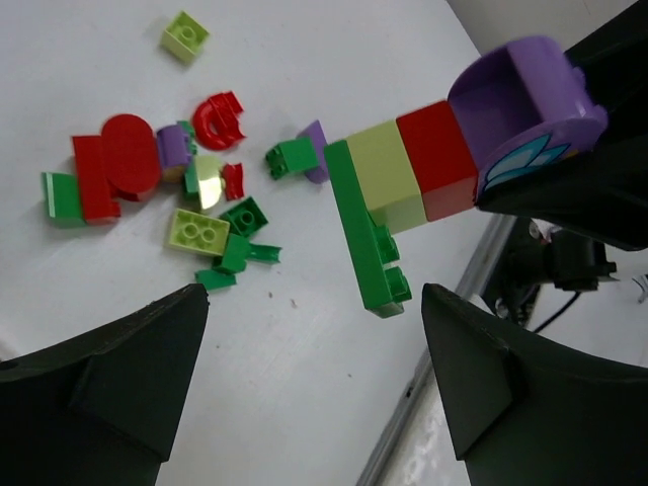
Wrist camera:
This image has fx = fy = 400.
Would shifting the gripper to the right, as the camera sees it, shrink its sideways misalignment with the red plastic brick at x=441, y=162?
Yes.

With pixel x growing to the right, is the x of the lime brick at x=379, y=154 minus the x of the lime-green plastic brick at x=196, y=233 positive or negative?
Positive.

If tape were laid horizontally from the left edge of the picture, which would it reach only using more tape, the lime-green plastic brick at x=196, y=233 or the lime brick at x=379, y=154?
The lime brick.

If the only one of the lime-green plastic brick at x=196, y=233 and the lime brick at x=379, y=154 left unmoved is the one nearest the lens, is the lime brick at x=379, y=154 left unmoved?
Yes.

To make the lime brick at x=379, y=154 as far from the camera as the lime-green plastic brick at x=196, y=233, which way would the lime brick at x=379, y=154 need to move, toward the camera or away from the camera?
Away from the camera.

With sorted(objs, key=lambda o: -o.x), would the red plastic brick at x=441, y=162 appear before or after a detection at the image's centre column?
Before.

